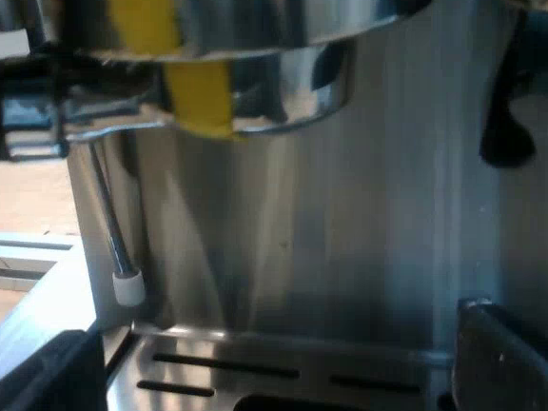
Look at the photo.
Depth estimate for the spot at (x=206, y=15), please. -> 10.6 centimetres
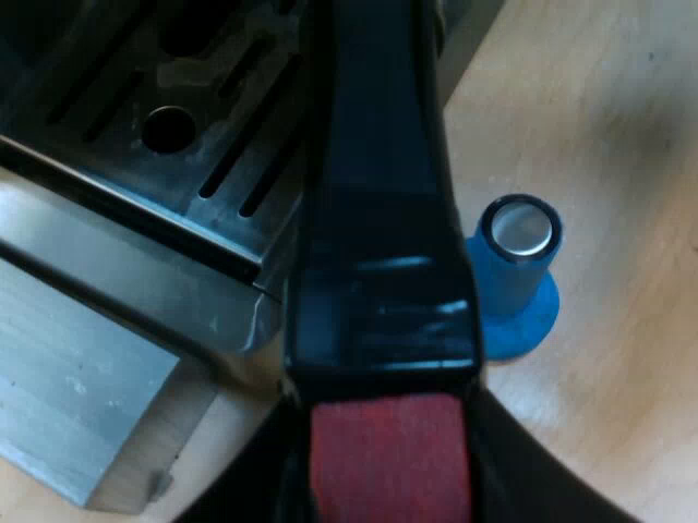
Depth estimate for the grey metal block located at (x=76, y=414), please. -> 20.3 centimetres
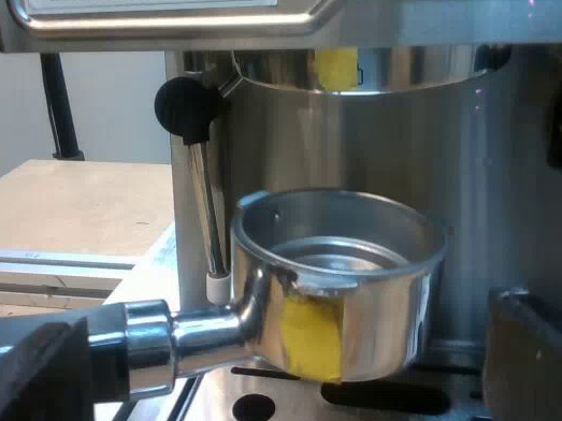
Depth estimate for the drip tray located at (x=281, y=412), please. -> 28.9 centimetres
